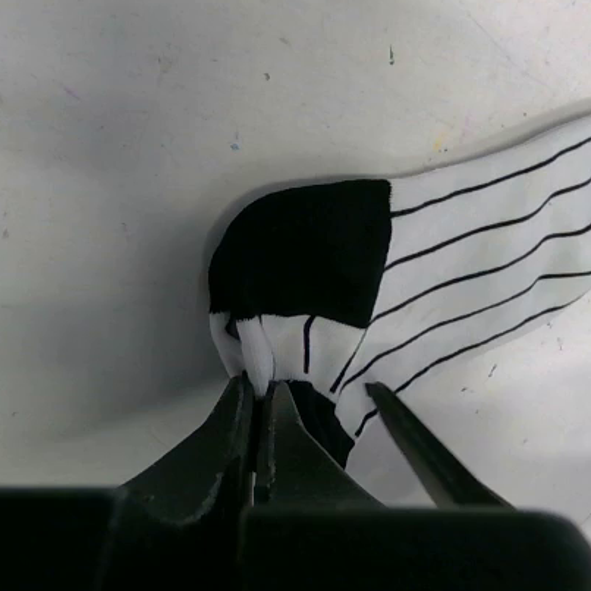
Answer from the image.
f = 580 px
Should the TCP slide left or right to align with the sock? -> right
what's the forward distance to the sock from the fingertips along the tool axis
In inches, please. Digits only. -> 1.4
